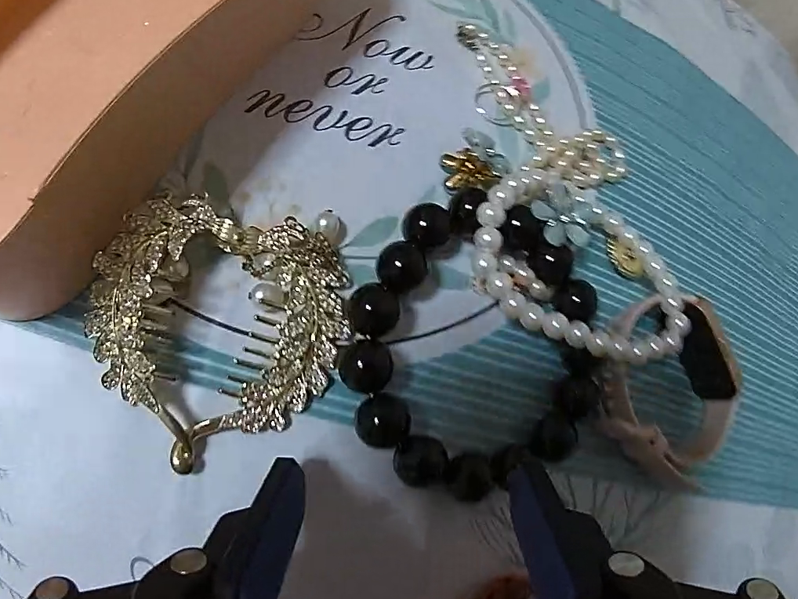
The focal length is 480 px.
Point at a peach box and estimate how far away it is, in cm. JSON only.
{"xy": [36, 77], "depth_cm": 11.7}
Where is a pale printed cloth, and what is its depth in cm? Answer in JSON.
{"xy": [12, 484], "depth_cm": 10.7}
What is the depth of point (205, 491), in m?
0.123
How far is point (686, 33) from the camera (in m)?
0.208
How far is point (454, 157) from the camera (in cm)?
15.2
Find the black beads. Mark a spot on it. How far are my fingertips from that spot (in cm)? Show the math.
Where the fingertips would meet: at (399, 474), depth ≈ 13.1 cm
Black beads: at (381, 312), depth ≈ 13.6 cm
Forward = object depth - fingertip depth = 13.6 - 13.1 = 0.5 cm
Right of the fingertips ≈ -0.5 cm
Down from the fingertips ≈ -4.5 cm
Total distance = sqrt(forward^2 + right^2 + down^2) = sqrt(0.5^2 + (-0.5)^2 + (-4.5)^2) = 4.6 cm
